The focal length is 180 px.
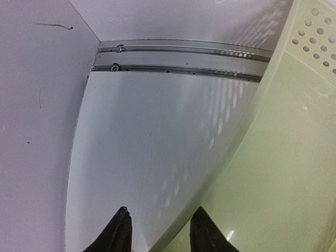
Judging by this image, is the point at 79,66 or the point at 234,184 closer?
the point at 234,184

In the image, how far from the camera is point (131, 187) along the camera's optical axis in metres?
0.17

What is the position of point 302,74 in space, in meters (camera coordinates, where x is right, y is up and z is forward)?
(0.150, 0.053, 0.148)

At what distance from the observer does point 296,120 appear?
141 millimetres

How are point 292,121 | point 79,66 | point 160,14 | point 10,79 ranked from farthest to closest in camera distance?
point 79,66
point 160,14
point 292,121
point 10,79

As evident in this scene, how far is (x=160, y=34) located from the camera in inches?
8.08

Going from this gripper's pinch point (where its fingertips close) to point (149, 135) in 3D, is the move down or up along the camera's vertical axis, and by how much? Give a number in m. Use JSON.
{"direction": "up", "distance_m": 0.041}

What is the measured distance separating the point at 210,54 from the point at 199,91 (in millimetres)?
55

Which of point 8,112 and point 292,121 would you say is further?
point 292,121

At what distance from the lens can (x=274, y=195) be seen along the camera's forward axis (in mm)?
132

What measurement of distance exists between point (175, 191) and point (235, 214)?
6.0 centimetres

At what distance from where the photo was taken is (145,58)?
8.28 inches

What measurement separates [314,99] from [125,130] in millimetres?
203

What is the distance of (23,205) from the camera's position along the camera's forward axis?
0.12 meters

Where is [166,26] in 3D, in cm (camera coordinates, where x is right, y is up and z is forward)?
(0.4, 11.2, 18.9)

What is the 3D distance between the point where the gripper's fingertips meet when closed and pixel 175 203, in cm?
6.9

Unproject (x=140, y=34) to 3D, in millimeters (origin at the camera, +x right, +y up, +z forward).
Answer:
(-30, 114, 209)

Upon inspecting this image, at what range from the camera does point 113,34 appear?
0.704 ft

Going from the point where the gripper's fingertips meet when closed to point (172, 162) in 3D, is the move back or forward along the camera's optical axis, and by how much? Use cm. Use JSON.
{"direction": "forward", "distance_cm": 7.3}

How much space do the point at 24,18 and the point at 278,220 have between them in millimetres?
294

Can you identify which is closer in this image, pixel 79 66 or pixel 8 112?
pixel 8 112

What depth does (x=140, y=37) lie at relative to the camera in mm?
215

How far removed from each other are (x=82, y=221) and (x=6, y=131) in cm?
12.4

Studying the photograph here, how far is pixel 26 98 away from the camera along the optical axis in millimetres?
130

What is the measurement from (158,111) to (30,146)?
0.441ft

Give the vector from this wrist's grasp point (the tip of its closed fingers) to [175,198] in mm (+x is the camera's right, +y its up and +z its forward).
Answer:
(12, -18, 65)

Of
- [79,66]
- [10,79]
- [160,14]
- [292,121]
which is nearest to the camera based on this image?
[10,79]
